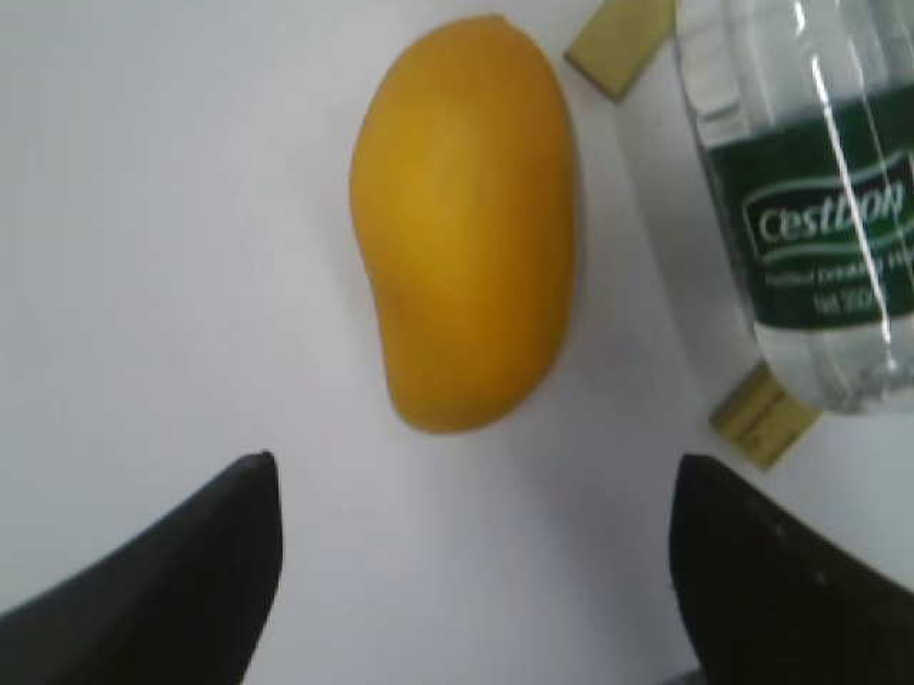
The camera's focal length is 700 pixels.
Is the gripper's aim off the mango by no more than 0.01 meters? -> No
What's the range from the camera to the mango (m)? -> 0.177 meters
